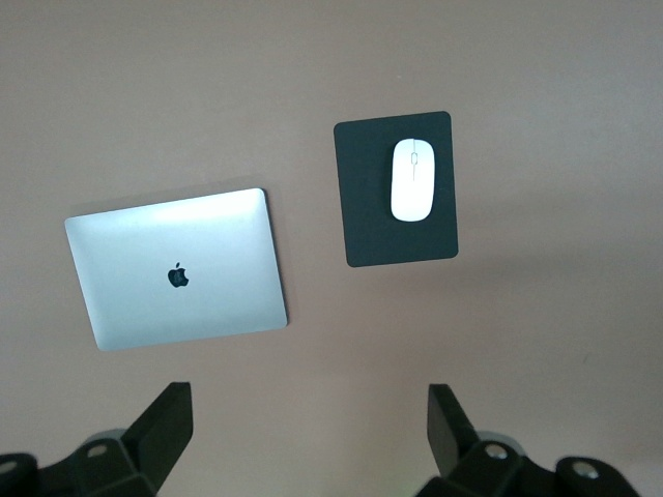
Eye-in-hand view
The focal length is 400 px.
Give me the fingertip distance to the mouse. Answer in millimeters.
439 millimeters.
